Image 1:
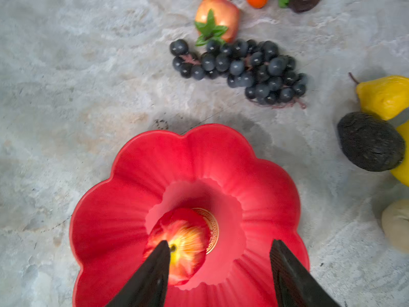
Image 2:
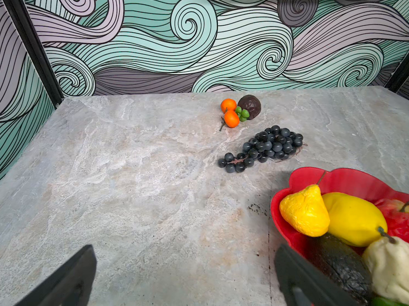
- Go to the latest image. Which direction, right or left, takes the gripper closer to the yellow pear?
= right
